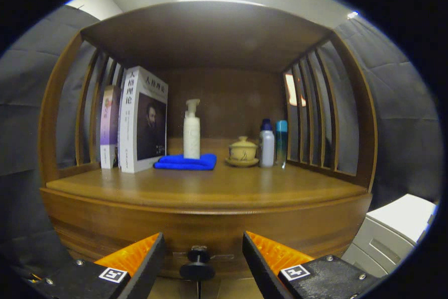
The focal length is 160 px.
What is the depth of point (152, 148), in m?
0.385
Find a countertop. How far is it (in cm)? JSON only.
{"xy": [201, 187], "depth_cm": 23.9}
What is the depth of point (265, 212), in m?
0.165
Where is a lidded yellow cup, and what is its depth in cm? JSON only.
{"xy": [243, 152], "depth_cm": 38.3}
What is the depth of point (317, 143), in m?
0.336
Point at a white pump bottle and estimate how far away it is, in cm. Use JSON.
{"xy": [192, 131], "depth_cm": 40.0}
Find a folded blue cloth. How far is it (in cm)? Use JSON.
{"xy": [187, 163], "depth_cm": 36.7}
